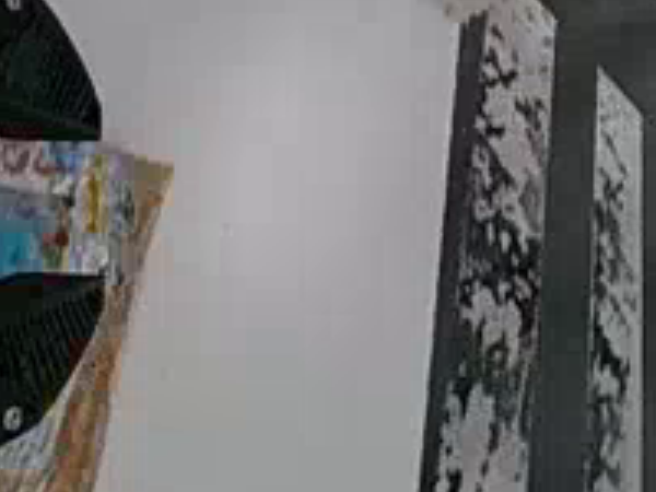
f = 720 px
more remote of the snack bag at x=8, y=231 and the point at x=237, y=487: The point at x=237, y=487
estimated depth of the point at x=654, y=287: 2788 millimeters
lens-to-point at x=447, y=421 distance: 1753 millimeters
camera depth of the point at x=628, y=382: 2508 millimeters
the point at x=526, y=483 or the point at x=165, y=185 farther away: The point at x=526, y=483
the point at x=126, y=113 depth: 379 millimeters
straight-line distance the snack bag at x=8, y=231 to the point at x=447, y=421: 1591 millimeters
